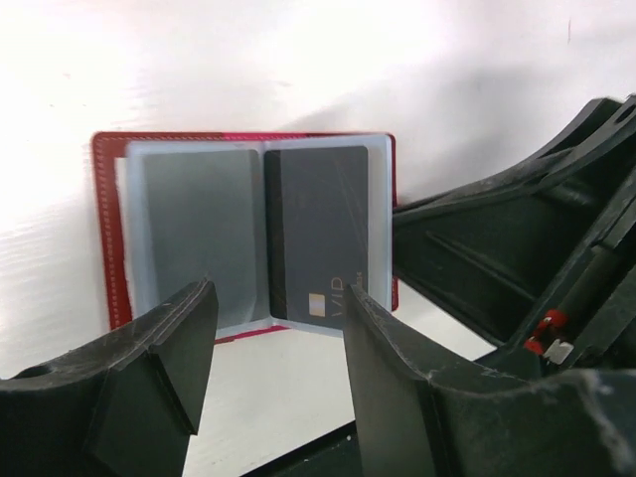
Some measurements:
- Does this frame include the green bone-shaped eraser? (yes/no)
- No.
- How much distance separates the camera from the spot at pixel (489, 220)?
- 17.5 cm.
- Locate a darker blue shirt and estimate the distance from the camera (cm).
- No darker blue shirt in this image.
- What's the distance from my viewpoint to the spot at pixel (170, 146)?
- 18.9 cm.
